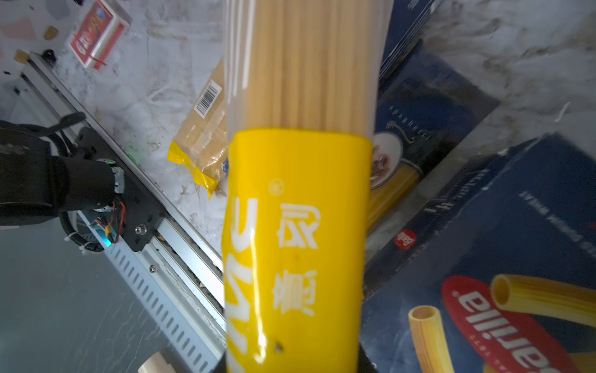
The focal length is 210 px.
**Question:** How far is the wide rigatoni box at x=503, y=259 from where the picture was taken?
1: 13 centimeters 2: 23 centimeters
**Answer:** 1

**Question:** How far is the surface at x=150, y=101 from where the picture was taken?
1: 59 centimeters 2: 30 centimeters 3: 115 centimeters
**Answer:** 2

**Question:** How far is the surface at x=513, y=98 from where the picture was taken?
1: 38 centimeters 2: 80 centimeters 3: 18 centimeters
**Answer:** 3

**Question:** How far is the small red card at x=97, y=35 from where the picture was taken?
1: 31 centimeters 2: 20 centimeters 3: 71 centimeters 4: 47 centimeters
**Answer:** 1

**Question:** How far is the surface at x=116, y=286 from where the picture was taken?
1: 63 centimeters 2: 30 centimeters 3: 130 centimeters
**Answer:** 2

